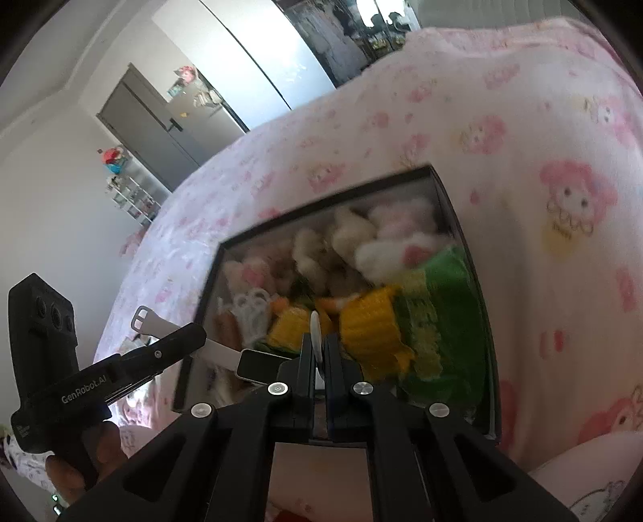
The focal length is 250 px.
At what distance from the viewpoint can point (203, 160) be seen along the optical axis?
2.32m

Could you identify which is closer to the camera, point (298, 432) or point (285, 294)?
point (298, 432)

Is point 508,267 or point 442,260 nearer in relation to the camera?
point 442,260

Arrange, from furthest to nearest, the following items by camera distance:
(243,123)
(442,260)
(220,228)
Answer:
1. (243,123)
2. (220,228)
3. (442,260)

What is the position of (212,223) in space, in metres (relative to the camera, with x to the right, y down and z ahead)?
(-0.300, -0.148, 0.651)

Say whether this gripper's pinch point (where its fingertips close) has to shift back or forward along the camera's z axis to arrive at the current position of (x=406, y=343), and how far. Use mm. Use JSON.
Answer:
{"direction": "forward", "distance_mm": 28}

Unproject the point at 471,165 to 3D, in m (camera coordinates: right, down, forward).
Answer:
(0.182, -0.130, 0.233)

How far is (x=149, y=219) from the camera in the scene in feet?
7.13

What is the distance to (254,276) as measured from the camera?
26.2cm

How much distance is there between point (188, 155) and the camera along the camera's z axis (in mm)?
2266

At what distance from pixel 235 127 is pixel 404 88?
5.822 ft

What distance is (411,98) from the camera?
1.316ft

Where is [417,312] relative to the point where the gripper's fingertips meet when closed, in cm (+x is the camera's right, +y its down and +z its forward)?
(6.8, -1.1, 3.3)

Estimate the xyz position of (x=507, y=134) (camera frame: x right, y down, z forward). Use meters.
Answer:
(0.219, -0.163, 0.189)

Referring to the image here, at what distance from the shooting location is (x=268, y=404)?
0.234 ft

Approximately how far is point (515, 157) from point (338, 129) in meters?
0.53

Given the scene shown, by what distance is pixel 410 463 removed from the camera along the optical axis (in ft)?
0.15

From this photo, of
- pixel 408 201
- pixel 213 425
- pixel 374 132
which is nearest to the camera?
pixel 213 425

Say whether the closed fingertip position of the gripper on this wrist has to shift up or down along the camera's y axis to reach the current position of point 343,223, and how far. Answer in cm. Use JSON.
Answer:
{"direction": "up", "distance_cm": 8.8}

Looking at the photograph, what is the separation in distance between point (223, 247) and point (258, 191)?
0.30 m

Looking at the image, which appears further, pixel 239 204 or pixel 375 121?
pixel 239 204

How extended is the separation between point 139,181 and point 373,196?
9.926 feet

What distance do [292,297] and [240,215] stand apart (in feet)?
1.37

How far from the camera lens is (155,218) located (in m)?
1.26

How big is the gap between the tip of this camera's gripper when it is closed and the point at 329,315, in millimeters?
97

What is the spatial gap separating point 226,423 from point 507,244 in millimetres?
237

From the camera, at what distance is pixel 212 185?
0.89m
